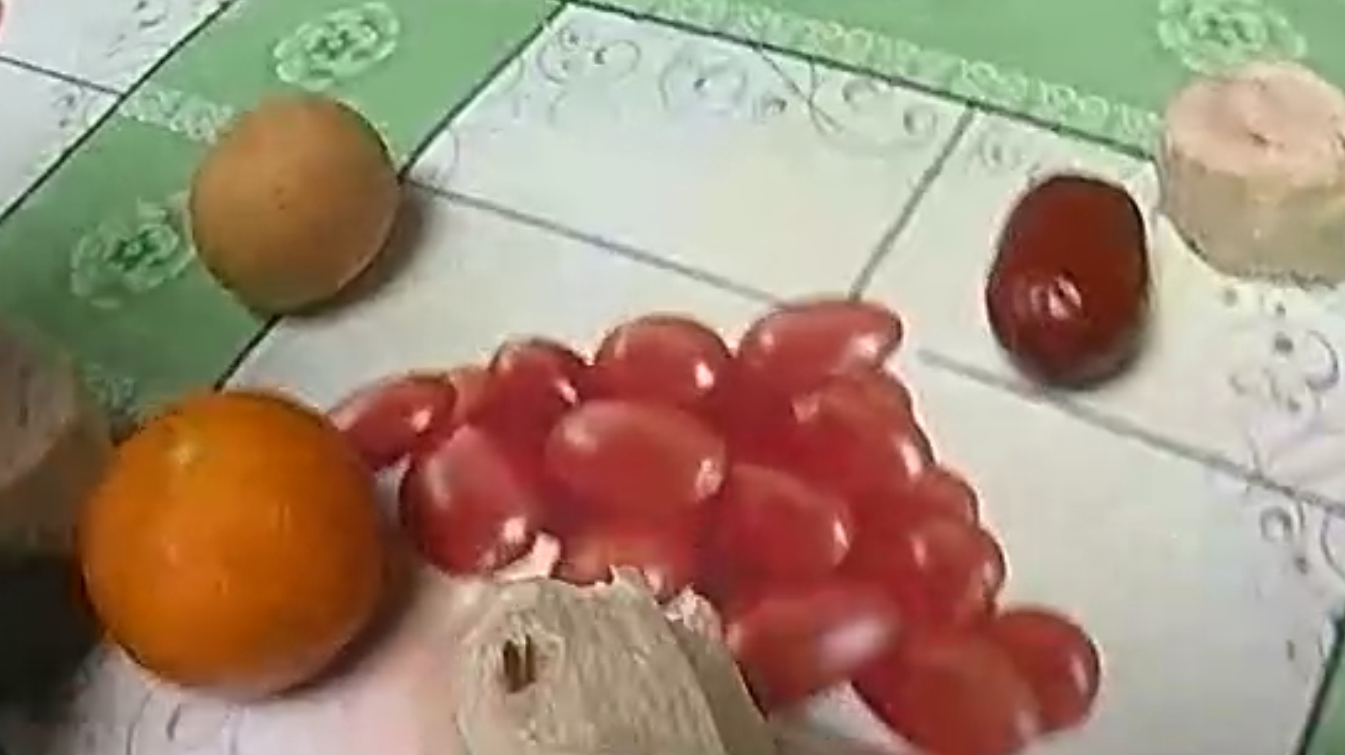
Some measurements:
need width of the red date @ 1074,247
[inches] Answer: About 0.7 inches.
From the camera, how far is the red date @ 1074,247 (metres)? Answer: About 0.164 metres.
